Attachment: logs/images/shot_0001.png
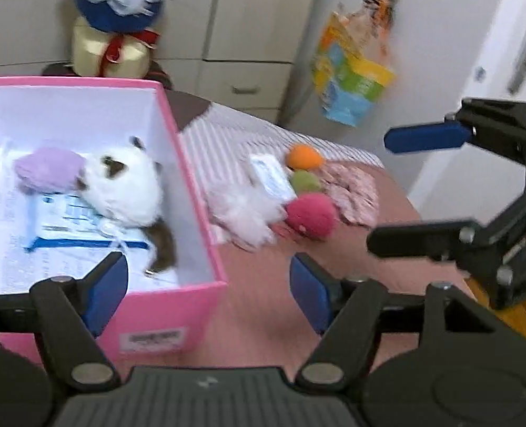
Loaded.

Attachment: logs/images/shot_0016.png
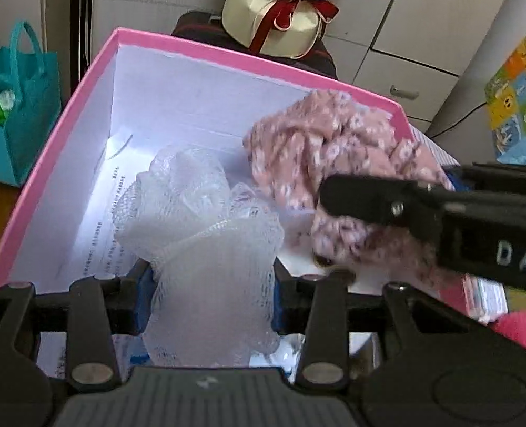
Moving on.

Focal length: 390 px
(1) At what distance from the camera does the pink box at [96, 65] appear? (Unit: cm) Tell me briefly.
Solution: 18.7 cm from the camera.
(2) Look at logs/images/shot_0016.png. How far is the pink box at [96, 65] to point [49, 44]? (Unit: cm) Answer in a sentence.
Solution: They're about 98.5 cm apart.
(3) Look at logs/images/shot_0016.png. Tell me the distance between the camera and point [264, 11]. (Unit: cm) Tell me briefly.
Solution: 61.9 cm, roughly.
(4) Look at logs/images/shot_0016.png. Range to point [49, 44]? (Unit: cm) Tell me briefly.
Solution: Roughly 92.6 cm.
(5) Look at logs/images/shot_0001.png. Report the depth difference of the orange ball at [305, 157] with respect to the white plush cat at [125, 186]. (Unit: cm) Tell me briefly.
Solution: Looks like 21.0 cm.
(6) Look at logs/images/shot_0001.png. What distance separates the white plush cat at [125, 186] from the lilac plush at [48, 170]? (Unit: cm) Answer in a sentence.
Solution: It comes to 8.4 cm.
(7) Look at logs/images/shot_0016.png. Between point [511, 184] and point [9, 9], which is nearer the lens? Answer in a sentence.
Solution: That's point [511, 184].
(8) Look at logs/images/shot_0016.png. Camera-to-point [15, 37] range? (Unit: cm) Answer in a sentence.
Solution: I'd estimate 58.4 cm.
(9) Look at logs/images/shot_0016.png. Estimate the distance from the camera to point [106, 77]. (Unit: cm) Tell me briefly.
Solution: Looks like 22.0 cm.
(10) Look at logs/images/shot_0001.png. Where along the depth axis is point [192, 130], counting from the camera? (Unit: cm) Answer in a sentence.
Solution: The depth is 55.7 cm.
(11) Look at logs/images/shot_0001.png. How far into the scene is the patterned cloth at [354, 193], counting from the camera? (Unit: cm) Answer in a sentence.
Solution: Its depth is about 51.6 cm.
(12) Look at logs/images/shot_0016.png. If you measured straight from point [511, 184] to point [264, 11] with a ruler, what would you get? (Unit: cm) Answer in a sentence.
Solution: My estimate is 58.2 cm.
